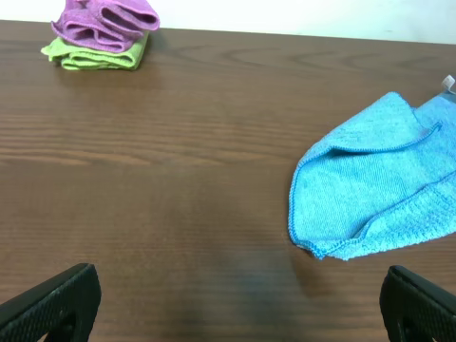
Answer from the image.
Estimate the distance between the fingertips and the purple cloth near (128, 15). Something like 421 millimeters.
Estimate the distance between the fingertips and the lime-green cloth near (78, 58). Something like 432 millimeters.
